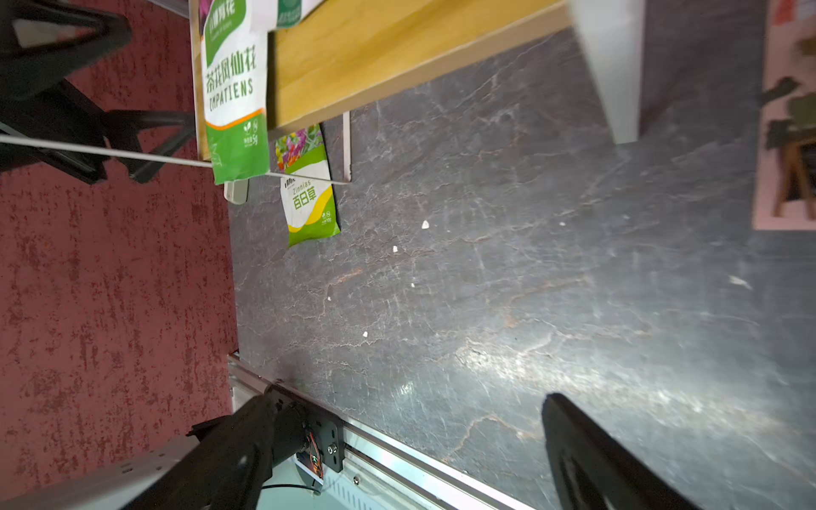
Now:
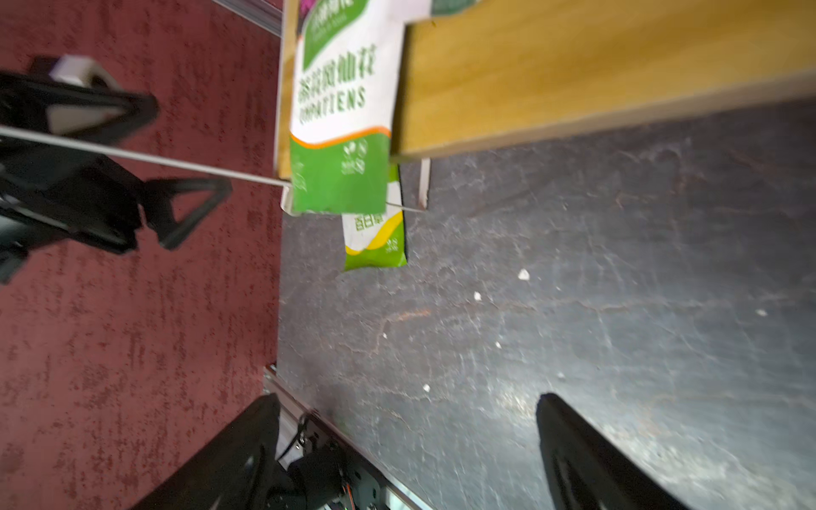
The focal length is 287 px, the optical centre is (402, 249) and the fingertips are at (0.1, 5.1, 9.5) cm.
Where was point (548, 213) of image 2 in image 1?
[437, 173]
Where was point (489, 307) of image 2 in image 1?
[404, 256]
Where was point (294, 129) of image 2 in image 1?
[206, 116]
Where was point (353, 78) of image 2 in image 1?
[242, 71]
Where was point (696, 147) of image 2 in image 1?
[521, 110]
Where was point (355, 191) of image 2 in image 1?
[254, 160]
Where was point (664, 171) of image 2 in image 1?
[505, 130]
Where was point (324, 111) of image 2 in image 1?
[226, 99]
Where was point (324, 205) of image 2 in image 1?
[236, 175]
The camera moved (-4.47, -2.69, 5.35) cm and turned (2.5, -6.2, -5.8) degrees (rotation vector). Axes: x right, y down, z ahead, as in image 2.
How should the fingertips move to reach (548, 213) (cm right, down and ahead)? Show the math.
Same point in image 1: (437, 173)
Lens distortion: small
Without the rotation = (437, 173) rotated by (-2.5, 6.2, 5.8) degrees = (476, 190)
Disparity in x = 476 − 548 = -72 px
Pixels from centre = 476 − 402 = 74 px
Depth = (focal length × move right − pixels from centre × move ahead) / disparity = (287 × (-4.47) − 74 × 5.35) / (-72) = (-1282.89 − 395.9) / (-72) = -1678.79 / (-72) = 23.3 cm
Right of the camera ≈ 11.8 cm
Down from the camera ≈ -2.7 cm
From the fingertips = (right, down, depth) − fingertips = (11.8, -2.7, 23.3) − (0.1, 5.1, 9.5) = (11.7, -7.8, 13.8) cm
Is that point where the fingertips would close? no
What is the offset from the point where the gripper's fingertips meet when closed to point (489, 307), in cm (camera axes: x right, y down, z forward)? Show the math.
Same point in image 1: (404, 256)
Lens distortion: small
Without the rotation = (404, 256) rotated by (-2.5, 6.2, 5.8) degrees = (434, 270)
Disparity in x = 434 − 489 = -55 px
Pixels from centre = 434 − 402 = 32 px
Depth = (focal length × move right − pixels from centre × move ahead) / disparity = (287 × (-4.47) − 32 × 5.35) / (-55) = (-1282.89 − 171.2) / (-55) = -1454.09 / (-55) = 26.4 cm
Right of the camera ≈ 8.0 cm
Down from the camera ≈ 5.0 cm
From the fingertips = (right, down, depth) − fingertips = (8.0, 5.0, 26.4) − (0.1, 5.1, 9.5) = (7.9, -0.1, 16.9) cm
Is that point where the fingertips would close? no
